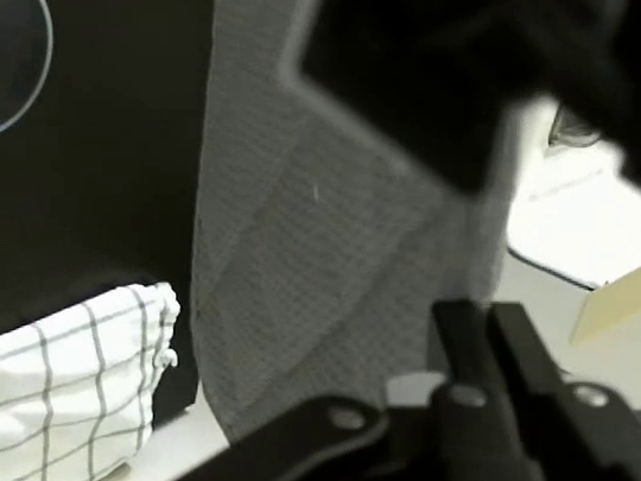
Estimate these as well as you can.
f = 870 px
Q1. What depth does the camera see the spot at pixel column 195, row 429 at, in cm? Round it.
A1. 72 cm

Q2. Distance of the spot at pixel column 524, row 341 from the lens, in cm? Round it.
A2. 15 cm

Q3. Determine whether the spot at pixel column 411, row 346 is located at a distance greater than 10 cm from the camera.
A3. Yes

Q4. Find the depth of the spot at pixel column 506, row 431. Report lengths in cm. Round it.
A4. 12 cm

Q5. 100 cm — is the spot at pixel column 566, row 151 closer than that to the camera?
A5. Yes

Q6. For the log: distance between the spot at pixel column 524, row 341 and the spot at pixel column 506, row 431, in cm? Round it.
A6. 3 cm

